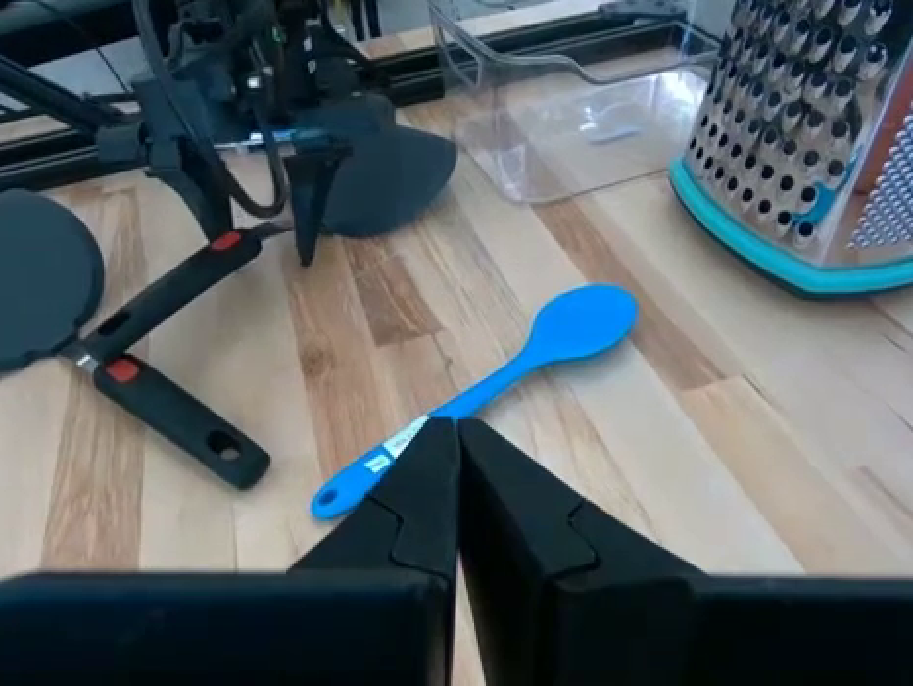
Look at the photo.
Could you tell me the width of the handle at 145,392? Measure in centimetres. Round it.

2 cm

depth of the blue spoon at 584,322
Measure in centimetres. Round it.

34 cm

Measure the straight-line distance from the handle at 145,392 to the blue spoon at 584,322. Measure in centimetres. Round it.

23 cm

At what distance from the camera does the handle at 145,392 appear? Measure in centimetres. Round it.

33 cm

